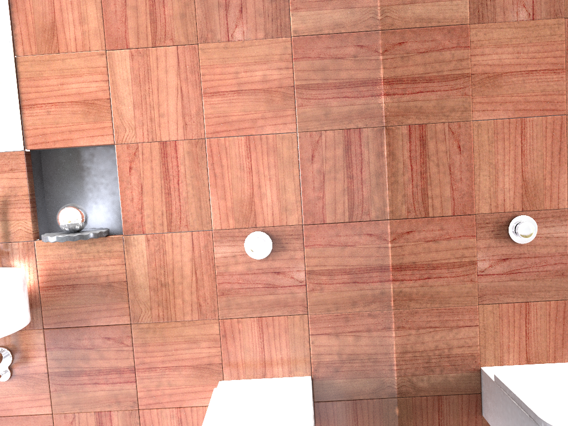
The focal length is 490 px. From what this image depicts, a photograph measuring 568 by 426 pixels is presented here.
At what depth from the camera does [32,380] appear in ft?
5.83

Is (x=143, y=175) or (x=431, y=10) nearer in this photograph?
(x=431, y=10)

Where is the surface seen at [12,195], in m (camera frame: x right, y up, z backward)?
(-0.95, 0.06, -1.72)

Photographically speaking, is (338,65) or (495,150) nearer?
(495,150)

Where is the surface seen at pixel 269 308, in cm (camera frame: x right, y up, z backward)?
(-5, -33, -173)

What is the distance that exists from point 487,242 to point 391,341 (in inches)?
39.0

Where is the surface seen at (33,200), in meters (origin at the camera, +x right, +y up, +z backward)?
(-0.89, 0.04, -1.75)

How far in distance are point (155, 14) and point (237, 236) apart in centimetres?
80

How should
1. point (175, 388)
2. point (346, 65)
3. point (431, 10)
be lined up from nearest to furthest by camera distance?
point (431, 10)
point (346, 65)
point (175, 388)

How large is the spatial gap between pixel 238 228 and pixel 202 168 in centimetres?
24

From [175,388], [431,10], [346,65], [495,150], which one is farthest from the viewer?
[175,388]

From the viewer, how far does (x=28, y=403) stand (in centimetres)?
178

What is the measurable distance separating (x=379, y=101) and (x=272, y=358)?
0.97 m

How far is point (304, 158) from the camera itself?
168cm

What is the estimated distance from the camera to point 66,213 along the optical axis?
1.66 m

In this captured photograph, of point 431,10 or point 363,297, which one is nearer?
point 431,10

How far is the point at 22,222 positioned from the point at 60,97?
0.46m

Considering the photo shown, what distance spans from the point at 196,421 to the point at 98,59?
1319 millimetres

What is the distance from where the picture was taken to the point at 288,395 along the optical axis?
155 cm

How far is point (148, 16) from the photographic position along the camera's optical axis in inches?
65.4

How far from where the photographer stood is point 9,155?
1.71 metres

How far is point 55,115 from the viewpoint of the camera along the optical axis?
1.70 m

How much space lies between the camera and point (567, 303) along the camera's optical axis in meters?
0.59
